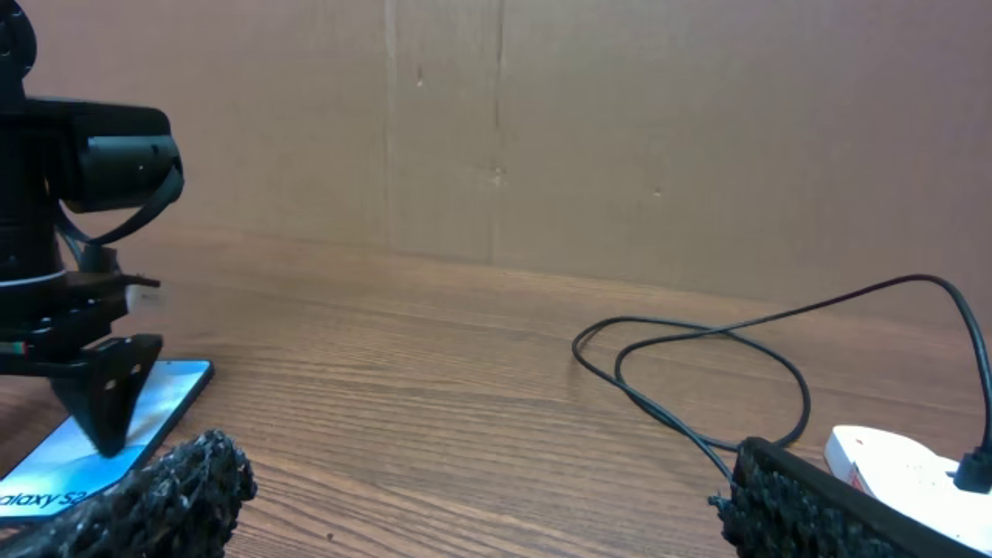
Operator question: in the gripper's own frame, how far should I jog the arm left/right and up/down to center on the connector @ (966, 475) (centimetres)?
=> The gripper should go 25.9 cm to the right and 14.2 cm down.
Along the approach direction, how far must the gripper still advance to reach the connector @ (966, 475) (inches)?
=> About 5.3 in along the axis.
